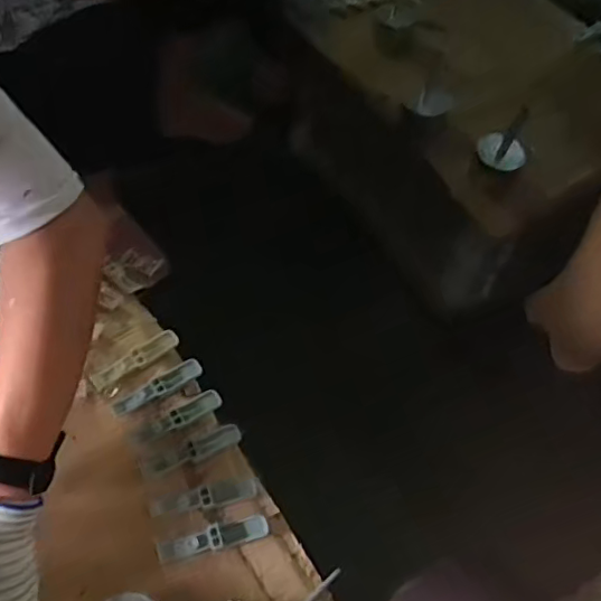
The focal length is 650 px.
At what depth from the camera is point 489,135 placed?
993mm

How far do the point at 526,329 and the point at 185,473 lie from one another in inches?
30.87

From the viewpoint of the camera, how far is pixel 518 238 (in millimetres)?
1080

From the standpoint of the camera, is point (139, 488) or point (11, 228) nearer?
point (11, 228)

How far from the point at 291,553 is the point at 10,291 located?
336 mm

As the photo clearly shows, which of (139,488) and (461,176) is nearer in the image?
(139,488)

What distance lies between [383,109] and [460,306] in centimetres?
41.0

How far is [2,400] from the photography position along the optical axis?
18.92 inches

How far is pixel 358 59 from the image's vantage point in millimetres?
1232

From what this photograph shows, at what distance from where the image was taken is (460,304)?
1.316 m

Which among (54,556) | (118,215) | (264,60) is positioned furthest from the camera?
(264,60)

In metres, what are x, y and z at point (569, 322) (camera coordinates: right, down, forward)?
(0.455, 0.044, 1.172)

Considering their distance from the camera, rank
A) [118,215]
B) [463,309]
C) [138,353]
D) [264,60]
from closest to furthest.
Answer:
[138,353], [118,215], [463,309], [264,60]

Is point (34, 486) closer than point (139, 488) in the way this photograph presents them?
Yes

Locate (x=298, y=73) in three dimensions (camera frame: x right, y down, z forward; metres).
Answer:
(-0.011, -0.480, 1.462)

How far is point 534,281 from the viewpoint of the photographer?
1.099m

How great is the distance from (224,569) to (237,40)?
1.259 meters

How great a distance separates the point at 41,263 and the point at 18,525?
0.207m

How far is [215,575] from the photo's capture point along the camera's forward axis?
560mm

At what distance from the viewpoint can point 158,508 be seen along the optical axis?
1.898ft

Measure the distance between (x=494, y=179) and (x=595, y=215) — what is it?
16.9cm

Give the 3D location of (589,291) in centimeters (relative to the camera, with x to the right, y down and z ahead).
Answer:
(43.2, -0.8, 104.5)

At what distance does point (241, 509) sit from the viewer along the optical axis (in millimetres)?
594
